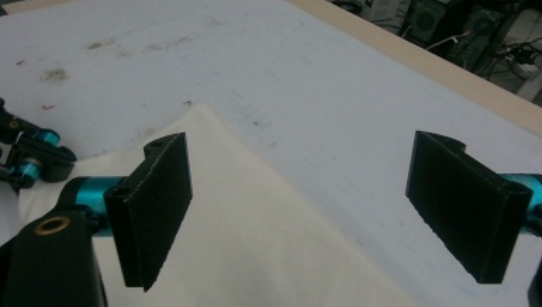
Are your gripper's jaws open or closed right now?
Open
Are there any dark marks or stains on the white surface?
Yes, a few
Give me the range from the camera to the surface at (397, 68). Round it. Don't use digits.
Thirty-seven centimetres
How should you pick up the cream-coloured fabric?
Pinch it gently by a corner or edge
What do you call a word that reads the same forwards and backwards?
A palindrome
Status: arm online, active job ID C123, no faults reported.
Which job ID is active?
C123
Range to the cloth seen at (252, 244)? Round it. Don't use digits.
Twenty-two centimetres
